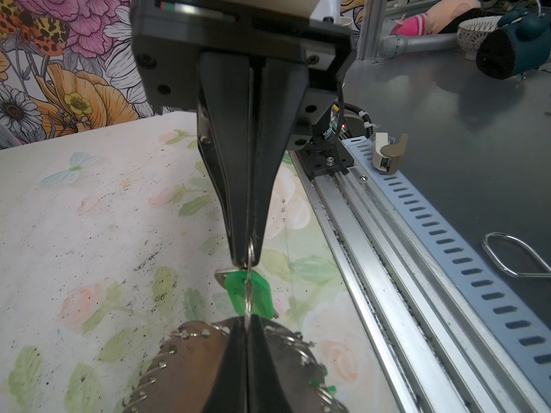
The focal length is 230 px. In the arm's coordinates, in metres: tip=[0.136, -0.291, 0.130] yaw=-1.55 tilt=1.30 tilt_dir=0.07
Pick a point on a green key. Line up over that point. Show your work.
Green key: pixel (263, 306)
Where the gripper would land: (275, 395)
Gap right in the picture: about 0.008 m, ignoring height (the point only appears left of the landing spot because of the viewpoint)
Gap up in the picture: about 0.011 m
Picture right, in the arm's axes = (cos(yaw), sin(yaw)) = (cos(-1.55), sin(-1.55)) = (0.021, -1.000)
Picture up, in the arm's axes = (-sin(yaw), cos(yaw)) = (1.000, 0.021)
Move = gap right * picture right + gap up * picture up = 0.008 * (0.021, -1.000) + 0.011 * (1.000, 0.021) = (0.011, -0.008) m
New position = tip + move = (0.136, -0.291) + (0.011, -0.008) = (0.147, -0.299) m
Length of the move = sqrt(0.011^2 + (-0.008)^2) = 0.014 m
Lined up already (within 0.02 m)? 0.014 < 0.02, so yes
